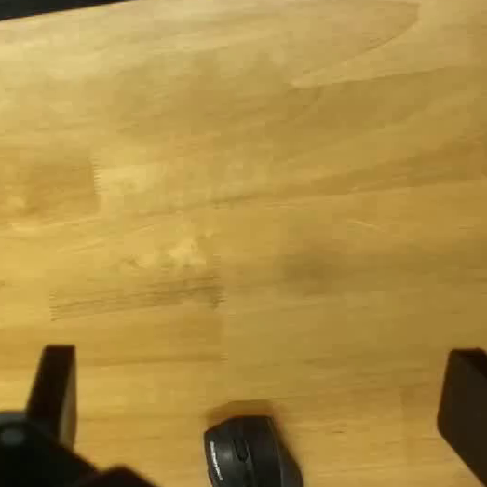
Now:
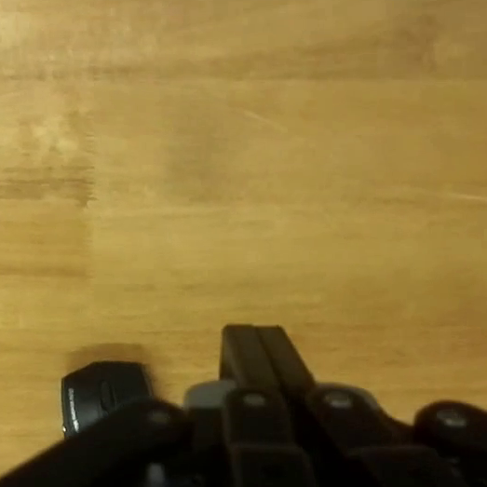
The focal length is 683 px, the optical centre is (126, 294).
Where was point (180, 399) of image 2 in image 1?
[307, 447]
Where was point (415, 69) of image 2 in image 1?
out of view
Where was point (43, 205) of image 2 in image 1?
[182, 309]
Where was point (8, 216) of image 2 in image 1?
[155, 320]
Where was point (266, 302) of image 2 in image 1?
[377, 369]
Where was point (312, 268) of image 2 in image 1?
[417, 340]
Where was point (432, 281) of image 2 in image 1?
out of view
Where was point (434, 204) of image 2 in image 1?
out of view
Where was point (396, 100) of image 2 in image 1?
out of view
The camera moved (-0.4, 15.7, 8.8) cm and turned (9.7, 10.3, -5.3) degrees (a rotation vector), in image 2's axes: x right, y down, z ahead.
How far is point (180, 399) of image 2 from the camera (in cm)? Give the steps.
Same point in image 1: (307, 447)
Lens distortion: small
Corrected for the turn = (307, 447) rotated by (-9.7, -10.3, 5.3) degrees = (166, 579)
Disparity in y = 579 − 399 = 180 px
Pixels from centre = 579 − 294 = 285 px
Depth = (focal length × move down − pixels from centre × move ahead) ÷ disparity = (683 × 15.7 − 285 × 8.8) ÷ 180 = (10723.1 − 2508) ÷ 180 = 8215.1 ÷ 180 = 45.6 cm
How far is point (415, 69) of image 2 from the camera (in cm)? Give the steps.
Same point in image 1: out of view, so can't triangulate
Depth by eye ≈ 42.7 cm
